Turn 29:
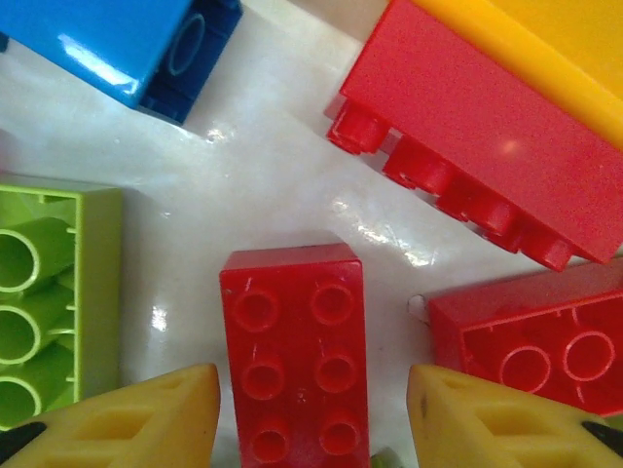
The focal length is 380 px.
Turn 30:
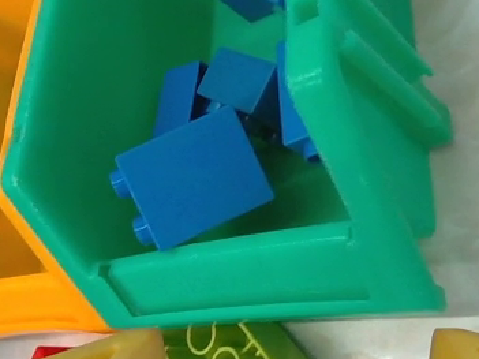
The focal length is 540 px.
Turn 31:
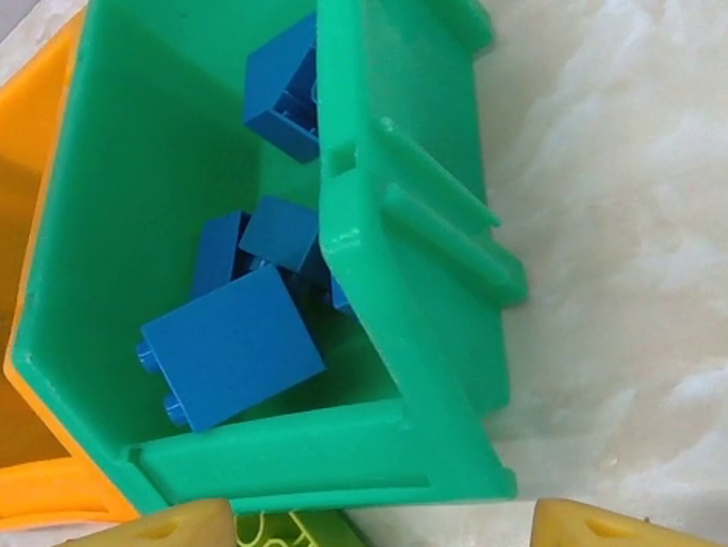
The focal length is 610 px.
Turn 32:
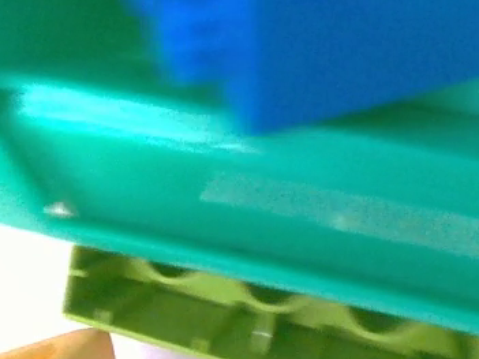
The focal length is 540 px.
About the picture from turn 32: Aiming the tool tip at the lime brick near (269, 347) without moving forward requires 0.5 centimeters left and 0.9 centimeters up.
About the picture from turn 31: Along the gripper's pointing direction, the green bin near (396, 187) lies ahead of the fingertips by 3.7 centimeters.
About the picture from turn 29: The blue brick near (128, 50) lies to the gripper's left.
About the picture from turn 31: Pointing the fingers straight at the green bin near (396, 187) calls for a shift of 0.2 centimeters right and 4.4 centimeters up.
